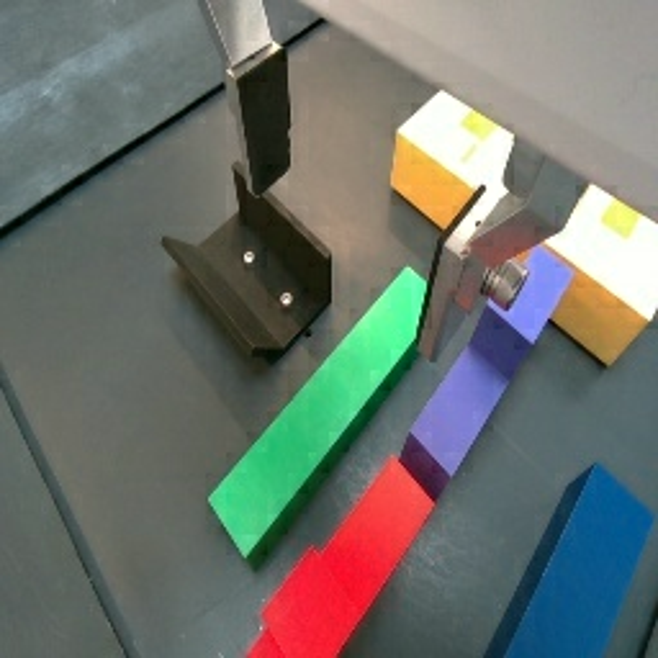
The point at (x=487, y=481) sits 11 inches from the camera.
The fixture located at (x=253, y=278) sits 14 inches from the camera.
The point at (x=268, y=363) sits 13 inches from the camera.
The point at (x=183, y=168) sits 17 inches from the camera.
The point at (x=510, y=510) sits 11 inches from the camera.
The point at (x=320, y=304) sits 14 inches from the camera.
